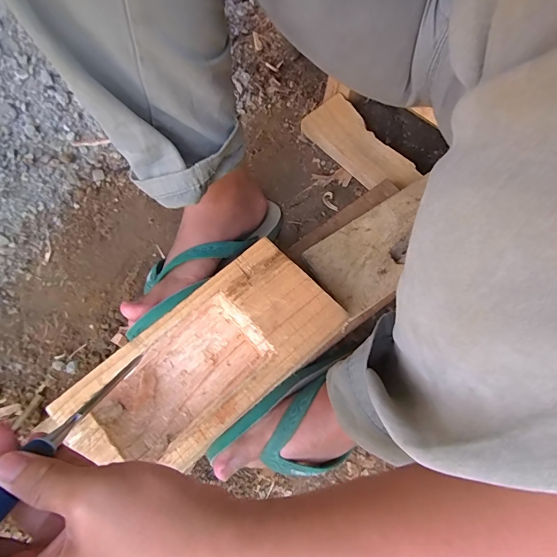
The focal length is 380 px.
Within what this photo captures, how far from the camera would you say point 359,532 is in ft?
0.564

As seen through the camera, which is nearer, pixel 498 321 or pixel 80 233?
pixel 498 321

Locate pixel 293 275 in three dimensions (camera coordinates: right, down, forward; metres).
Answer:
(0.015, -0.003, 0.375)

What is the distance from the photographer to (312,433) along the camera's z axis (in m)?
0.357

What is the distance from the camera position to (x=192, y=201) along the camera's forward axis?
0.357 meters

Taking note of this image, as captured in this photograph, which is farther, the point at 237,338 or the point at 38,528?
the point at 237,338

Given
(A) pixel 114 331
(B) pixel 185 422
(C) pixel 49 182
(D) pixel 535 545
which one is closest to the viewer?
(D) pixel 535 545

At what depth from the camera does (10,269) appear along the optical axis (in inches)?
18.42

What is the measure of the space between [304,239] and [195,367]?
18.9 centimetres

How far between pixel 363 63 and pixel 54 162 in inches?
16.62

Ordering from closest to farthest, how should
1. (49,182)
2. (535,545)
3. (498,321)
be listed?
(498,321) < (535,545) < (49,182)

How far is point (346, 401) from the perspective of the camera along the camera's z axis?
0.272m

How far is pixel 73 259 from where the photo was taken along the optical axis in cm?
48.1

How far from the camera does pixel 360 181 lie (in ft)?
1.727

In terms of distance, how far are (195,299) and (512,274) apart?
12.66 inches

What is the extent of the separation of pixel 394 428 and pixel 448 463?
4.7 centimetres

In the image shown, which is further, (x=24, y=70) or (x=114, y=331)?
(x=24, y=70)

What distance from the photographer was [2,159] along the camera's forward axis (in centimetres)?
50.0

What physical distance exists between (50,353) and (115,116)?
294mm

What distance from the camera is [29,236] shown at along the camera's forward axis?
1.577 feet

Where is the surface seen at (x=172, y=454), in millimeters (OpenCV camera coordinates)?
(-90, 149, 323)

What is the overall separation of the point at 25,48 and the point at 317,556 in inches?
26.61

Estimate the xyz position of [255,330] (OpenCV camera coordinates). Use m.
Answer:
(-0.022, 0.049, 0.359)
